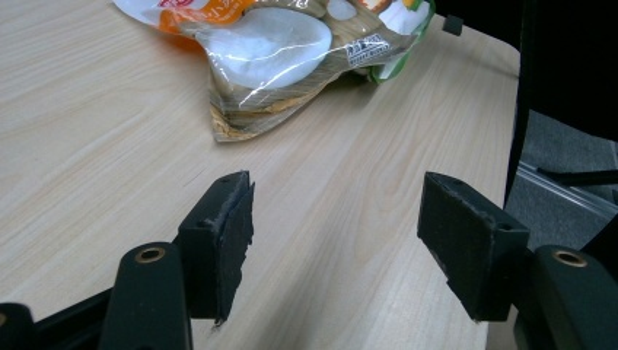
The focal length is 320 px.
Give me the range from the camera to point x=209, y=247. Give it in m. 0.069 m
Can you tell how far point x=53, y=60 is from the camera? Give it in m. 0.213 m
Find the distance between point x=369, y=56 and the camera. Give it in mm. 214 mm
